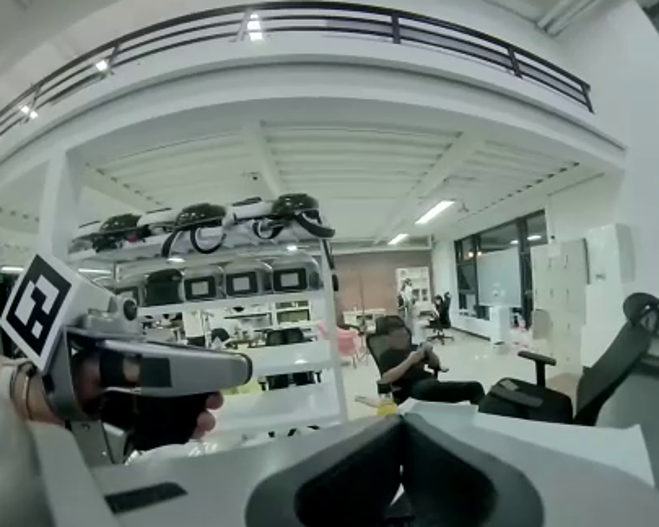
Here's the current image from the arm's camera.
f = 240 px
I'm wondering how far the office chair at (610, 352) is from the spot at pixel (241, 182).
3820 millimeters.

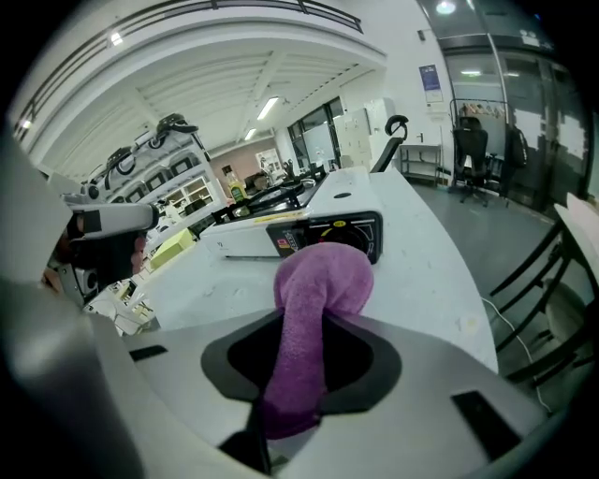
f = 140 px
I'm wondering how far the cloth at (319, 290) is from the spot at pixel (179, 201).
7213 millimeters.

